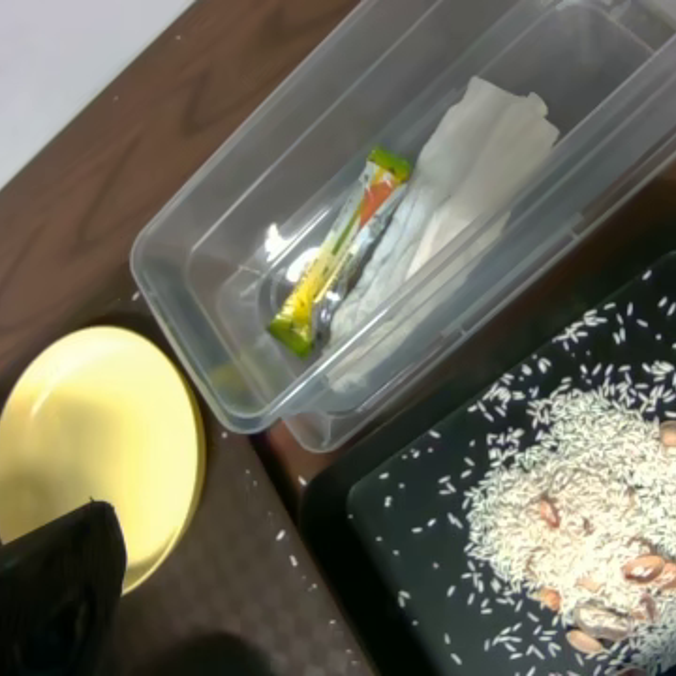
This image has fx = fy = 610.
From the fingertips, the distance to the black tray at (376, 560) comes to 27.9 cm.
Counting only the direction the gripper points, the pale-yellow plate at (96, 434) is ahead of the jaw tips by 29.5 cm.
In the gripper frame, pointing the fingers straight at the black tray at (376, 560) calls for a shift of 2.4 cm to the left and 19.6 cm down.
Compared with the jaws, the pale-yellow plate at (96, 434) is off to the left.
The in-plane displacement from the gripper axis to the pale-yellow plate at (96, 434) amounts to 23.2 cm to the left and 17.5 cm down.
